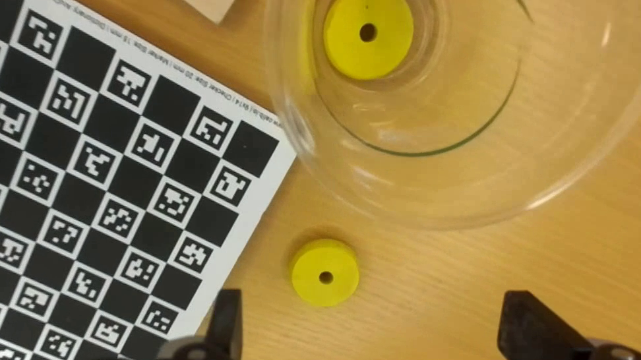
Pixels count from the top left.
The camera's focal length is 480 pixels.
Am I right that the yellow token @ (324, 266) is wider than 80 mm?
no
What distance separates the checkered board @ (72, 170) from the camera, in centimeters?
The depth is 22.3 cm.
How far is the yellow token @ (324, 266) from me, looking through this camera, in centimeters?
Maybe 24.7 cm.
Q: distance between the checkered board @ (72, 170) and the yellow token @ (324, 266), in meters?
I'd say 0.129 m.
